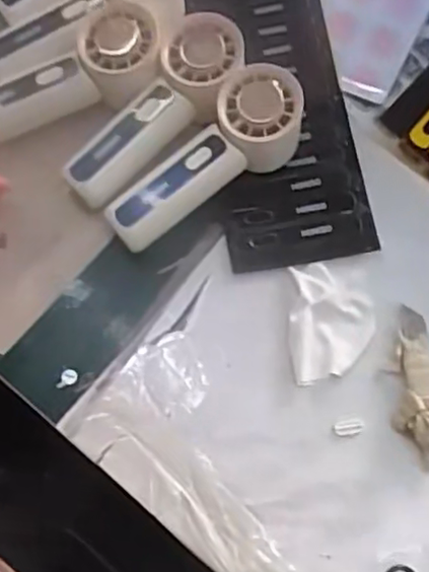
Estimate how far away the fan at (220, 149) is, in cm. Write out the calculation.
Edge pixels: (293, 75), (130, 251)
Real span ~ 17.0 cm
Span in pixels = sqrt((293 - 130)**2 + (251 - 75)**2) = 240 px
Focal length ~ 650 px
Distance = focal length * real span / span in pixels = 650 * 17.0 / 240 = 46.0 cm
